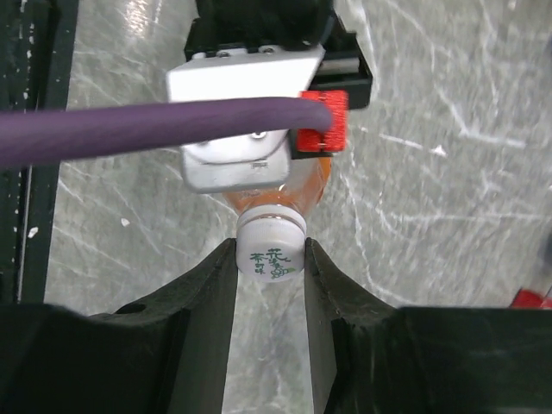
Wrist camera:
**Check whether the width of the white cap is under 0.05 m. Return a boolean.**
true

